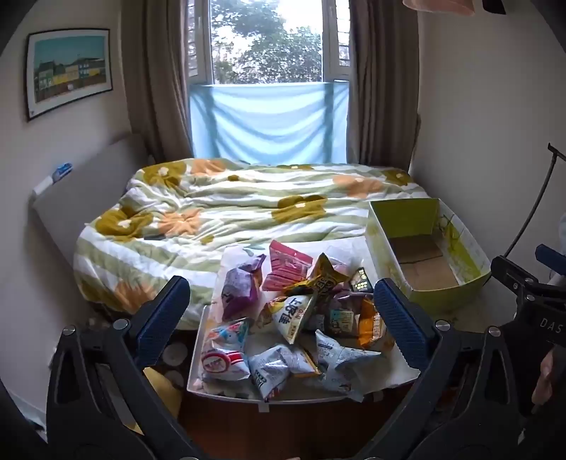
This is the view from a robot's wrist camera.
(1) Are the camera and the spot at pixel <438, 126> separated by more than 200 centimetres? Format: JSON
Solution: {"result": false}
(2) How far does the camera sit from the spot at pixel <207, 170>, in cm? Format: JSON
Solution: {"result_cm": 137.4}
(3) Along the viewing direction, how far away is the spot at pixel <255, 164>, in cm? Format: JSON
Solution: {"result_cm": 166.3}
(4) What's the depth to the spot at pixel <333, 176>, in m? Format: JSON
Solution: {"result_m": 1.271}
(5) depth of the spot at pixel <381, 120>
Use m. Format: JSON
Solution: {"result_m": 1.399}
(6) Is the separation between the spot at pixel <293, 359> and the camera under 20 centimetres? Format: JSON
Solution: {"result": false}
